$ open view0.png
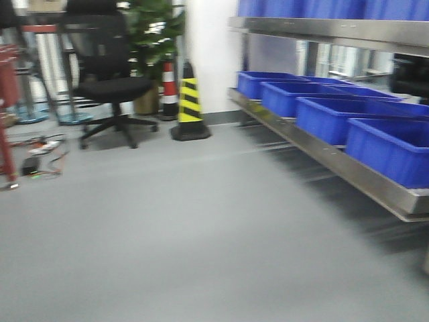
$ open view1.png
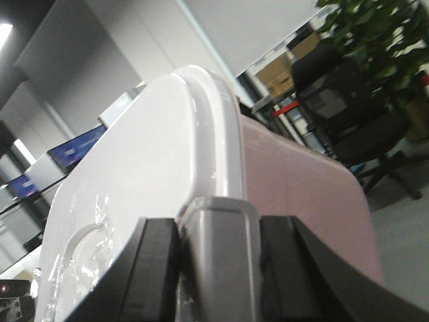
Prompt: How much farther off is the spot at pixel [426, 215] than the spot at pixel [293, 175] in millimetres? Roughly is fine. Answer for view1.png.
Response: 1485 millimetres.

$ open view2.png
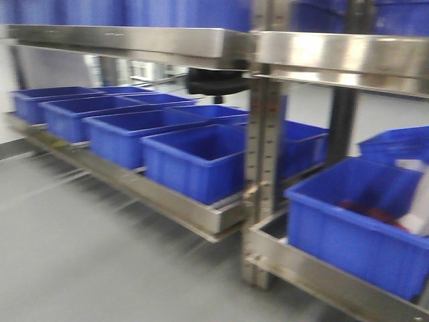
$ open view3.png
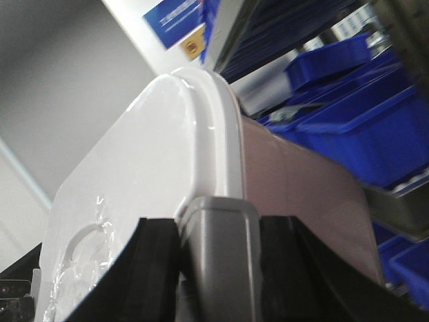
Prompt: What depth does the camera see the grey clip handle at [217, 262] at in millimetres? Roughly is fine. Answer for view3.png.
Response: 96 millimetres.

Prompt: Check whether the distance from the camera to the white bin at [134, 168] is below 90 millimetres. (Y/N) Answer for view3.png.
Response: N.

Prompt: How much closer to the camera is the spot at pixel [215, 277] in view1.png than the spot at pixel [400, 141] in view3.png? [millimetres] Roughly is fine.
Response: 629 millimetres.

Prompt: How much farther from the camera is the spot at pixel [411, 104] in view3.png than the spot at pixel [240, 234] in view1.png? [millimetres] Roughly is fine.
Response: 608 millimetres.

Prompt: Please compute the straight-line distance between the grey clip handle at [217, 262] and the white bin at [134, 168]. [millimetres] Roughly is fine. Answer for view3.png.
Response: 111 millimetres.

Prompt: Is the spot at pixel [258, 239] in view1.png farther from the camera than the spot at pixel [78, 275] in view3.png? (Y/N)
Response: N.

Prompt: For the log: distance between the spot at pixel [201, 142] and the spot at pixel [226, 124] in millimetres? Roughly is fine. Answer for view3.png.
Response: 16 millimetres.

